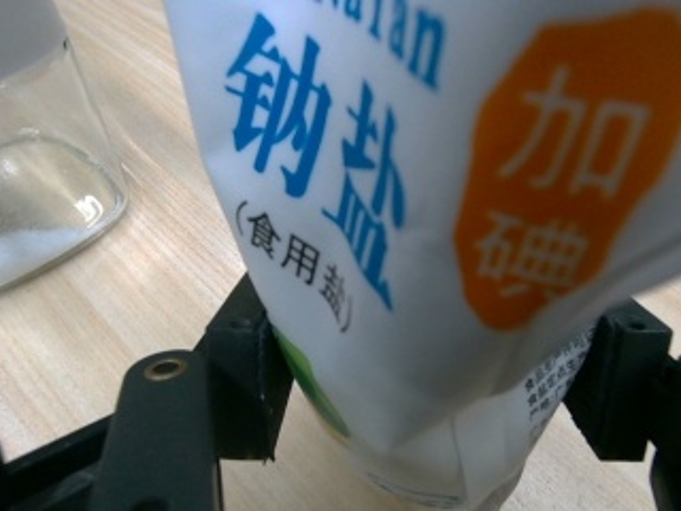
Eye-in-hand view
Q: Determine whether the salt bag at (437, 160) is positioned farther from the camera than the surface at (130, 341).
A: no
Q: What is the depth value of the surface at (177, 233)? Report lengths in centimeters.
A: ~18.1 cm
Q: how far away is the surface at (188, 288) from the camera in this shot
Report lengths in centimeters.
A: ~16.7 cm
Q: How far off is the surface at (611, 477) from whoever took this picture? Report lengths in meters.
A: ~0.136 m
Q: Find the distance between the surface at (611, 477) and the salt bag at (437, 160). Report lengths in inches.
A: ~5.6 in
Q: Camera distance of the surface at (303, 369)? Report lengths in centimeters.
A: ~7.2 cm
